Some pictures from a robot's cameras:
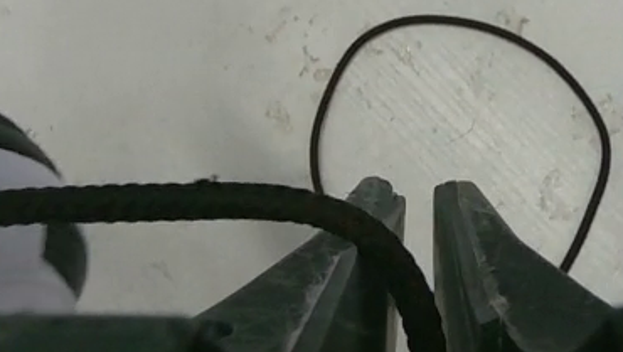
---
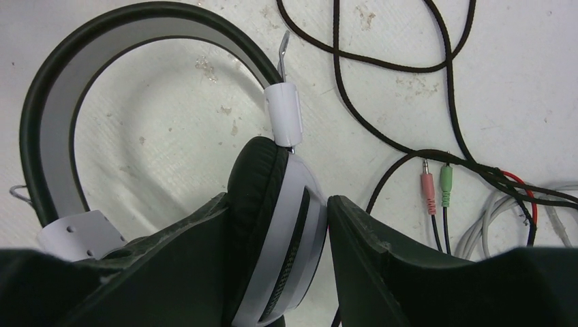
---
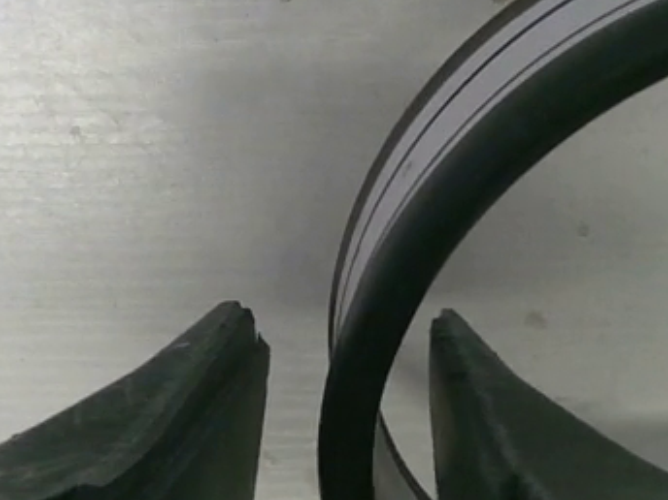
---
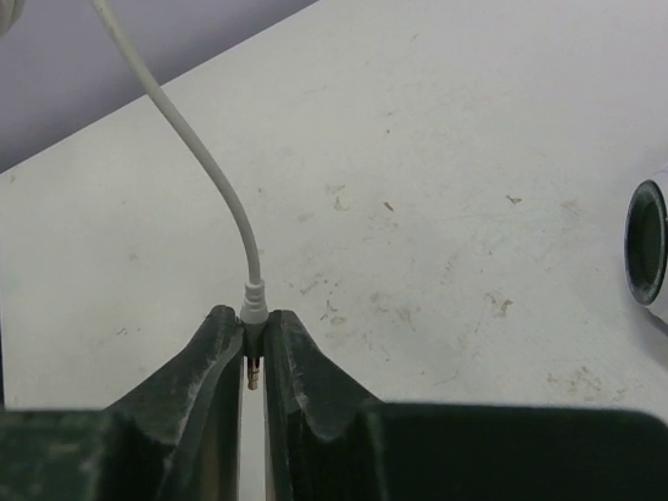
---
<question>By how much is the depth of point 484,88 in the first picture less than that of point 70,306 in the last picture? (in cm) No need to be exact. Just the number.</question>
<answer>8</answer>
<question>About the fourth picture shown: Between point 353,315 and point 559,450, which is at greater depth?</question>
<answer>point 353,315</answer>
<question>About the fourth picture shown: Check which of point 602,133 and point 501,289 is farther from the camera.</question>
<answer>point 602,133</answer>
